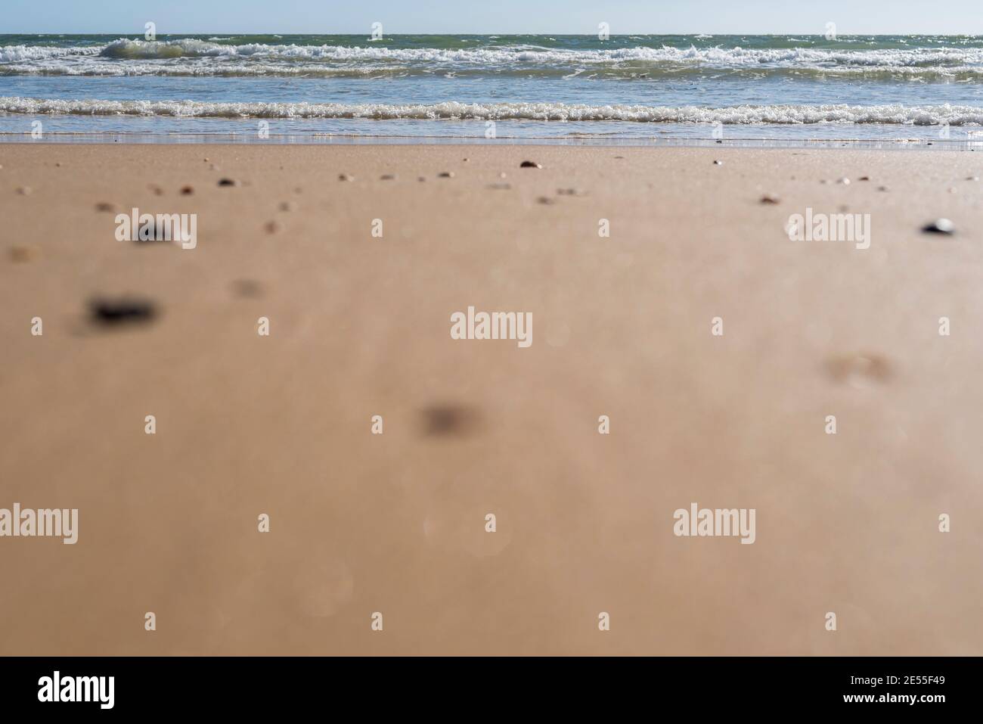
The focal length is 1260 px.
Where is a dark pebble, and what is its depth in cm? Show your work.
Position in the image: (122, 311)
Endpoints: (89, 311), (156, 311)
Apparent size = 156 − 89 = 67 px
Physical size ≈ 3.5 cm
Distance from the camera = focal length × physical size / apparent size = 1260 × 3.5 / 67 = 65.8 cm
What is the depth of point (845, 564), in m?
0.483
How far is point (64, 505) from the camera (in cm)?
50.1
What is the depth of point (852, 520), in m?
0.500
